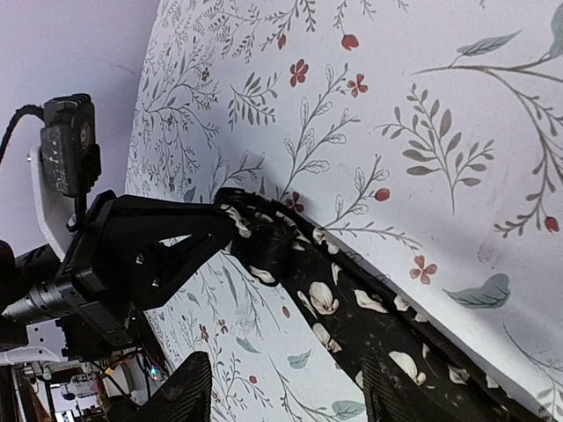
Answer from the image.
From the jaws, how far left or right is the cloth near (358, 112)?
Just about 3.6 centimetres to the right.
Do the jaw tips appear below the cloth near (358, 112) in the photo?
Yes.
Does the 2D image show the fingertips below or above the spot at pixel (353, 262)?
The fingertips appear below the spot at pixel (353, 262) in the 2D image.
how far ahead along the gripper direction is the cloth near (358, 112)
8.4 centimetres or so.
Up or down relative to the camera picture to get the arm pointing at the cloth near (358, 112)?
Move up in the image.
